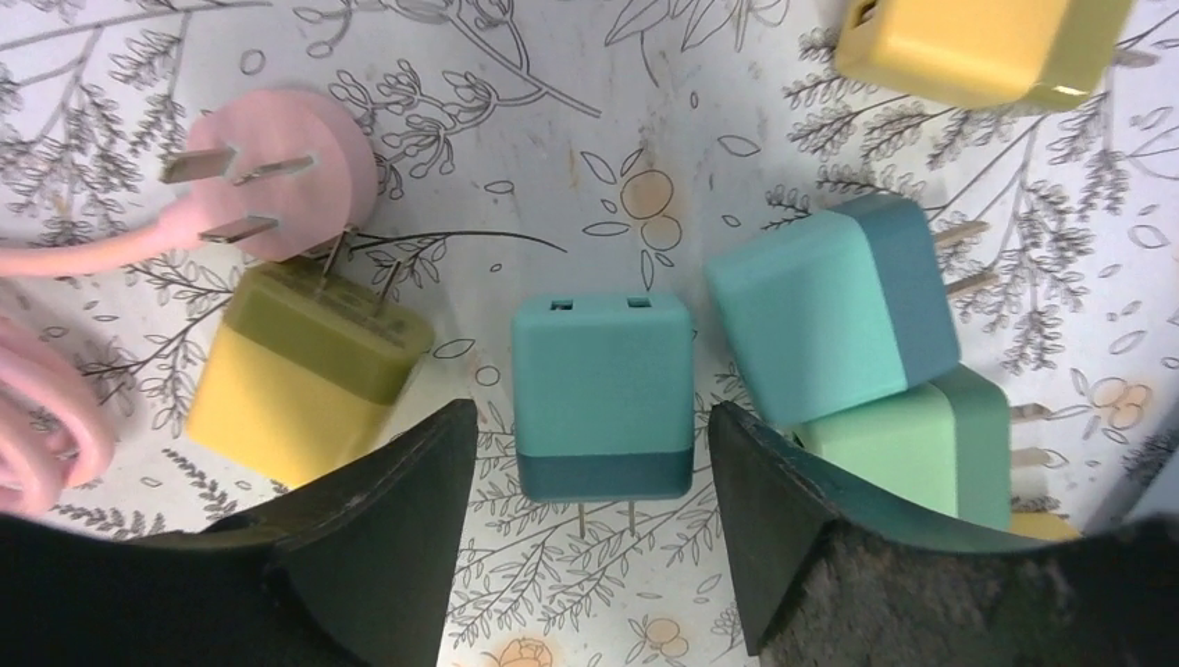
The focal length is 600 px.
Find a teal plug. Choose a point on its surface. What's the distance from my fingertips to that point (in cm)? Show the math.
Where the fingertips would meet: at (592, 414), depth: about 14.9 cm
Teal plug: at (599, 343), depth: about 12.8 cm
Forward = object depth - fingertip depth = 12.8 - 14.9 = -2.1 cm
Right of the fingertips: about 0.2 cm
Down from the fingertips: about -1.8 cm
Distance = sqrt(forward^2 + right^2 + down^2) = sqrt((-2.1)^2 + 0.2^2 + (-1.8)^2) = 2.8 cm
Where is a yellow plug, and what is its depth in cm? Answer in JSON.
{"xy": [996, 52], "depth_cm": 11.1}
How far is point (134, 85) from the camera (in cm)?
13.6
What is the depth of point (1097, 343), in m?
0.157
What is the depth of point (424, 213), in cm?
14.6
